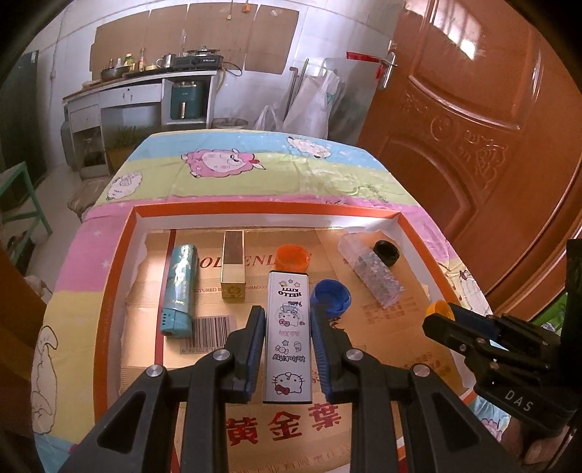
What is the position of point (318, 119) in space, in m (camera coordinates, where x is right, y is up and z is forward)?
(0.174, 0.792, 1.135)

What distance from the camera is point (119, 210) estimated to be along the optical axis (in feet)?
0.66

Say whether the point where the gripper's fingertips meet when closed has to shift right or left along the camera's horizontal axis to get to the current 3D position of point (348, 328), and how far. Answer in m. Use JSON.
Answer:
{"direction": "right", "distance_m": 0.047}

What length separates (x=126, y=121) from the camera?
3.862 ft

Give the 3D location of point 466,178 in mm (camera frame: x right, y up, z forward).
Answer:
(490, 209, 446)

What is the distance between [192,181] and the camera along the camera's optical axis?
26.5cm

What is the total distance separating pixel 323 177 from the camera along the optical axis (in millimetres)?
337

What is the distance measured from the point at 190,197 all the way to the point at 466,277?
1.314ft

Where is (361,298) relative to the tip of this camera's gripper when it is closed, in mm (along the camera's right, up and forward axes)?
(64, -4, 57)

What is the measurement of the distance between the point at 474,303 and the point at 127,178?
52.2 centimetres

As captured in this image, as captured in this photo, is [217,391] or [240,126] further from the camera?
[240,126]

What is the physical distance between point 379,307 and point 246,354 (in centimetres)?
14.3

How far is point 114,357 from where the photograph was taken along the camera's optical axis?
0.10m

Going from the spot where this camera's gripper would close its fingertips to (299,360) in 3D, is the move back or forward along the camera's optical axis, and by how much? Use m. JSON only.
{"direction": "back", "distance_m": 0.026}

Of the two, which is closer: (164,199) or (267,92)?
(164,199)

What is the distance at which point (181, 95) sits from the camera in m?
1.08

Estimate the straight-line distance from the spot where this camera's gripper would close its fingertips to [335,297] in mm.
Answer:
55

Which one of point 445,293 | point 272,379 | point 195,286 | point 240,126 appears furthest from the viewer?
point 240,126

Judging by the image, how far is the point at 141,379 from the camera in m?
0.06

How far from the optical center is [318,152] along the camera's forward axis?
1.364 ft

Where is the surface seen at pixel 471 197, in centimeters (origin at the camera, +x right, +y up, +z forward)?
(49.3, 15.5, 44.0)

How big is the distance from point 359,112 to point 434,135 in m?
0.88

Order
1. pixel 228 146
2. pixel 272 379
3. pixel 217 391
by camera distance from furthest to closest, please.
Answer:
pixel 228 146 → pixel 272 379 → pixel 217 391

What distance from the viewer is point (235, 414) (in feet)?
0.36

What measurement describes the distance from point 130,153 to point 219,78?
0.88 m

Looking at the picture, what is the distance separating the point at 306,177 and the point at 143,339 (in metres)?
0.29

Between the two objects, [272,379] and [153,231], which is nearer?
[272,379]
